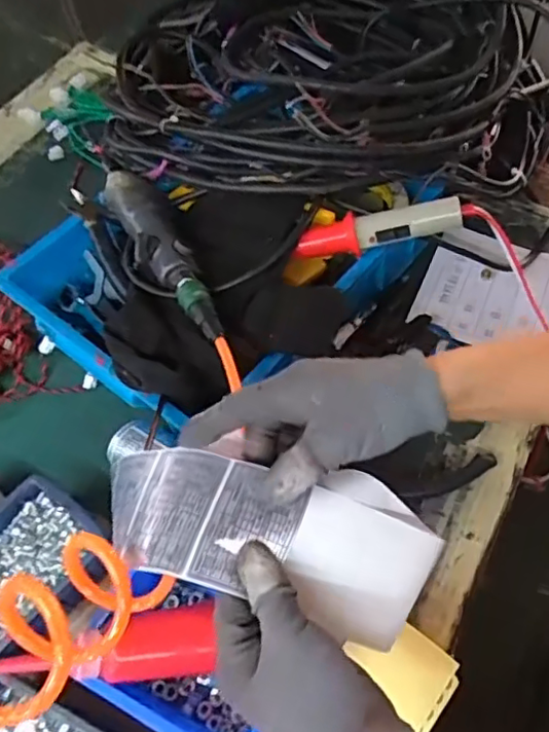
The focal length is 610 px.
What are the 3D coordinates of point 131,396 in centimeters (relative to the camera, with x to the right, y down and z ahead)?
(-11.6, 2.5, 53.9)

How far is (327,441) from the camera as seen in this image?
1.149ft

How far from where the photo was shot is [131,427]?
55.6 cm

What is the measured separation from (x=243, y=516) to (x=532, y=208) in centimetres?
51.0

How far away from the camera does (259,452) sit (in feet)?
1.318

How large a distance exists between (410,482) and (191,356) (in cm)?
22.0

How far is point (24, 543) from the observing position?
0.530m

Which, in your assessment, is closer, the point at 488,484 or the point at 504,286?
the point at 488,484

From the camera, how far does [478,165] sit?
2.124 feet

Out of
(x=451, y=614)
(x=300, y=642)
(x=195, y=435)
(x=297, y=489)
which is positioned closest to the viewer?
(x=300, y=642)

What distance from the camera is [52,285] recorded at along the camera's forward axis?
0.647 meters

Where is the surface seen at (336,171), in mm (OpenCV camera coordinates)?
(61, -185, 572)

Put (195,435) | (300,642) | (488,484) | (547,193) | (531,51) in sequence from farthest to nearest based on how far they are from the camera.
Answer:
(547,193) → (531,51) → (488,484) → (195,435) → (300,642)

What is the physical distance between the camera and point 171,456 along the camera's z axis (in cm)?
40.1

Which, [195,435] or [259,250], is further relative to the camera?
[259,250]

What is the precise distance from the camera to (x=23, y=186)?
795 mm

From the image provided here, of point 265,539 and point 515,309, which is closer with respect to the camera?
point 265,539

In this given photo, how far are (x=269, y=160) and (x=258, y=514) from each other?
34.8cm

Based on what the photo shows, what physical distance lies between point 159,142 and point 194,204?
0.076 metres

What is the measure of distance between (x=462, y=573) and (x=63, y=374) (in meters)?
0.421

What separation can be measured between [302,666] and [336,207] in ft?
1.381

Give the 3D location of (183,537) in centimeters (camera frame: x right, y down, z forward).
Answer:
(-4.9, 9.7, 36.0)

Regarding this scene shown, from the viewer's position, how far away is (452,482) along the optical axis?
0.527m
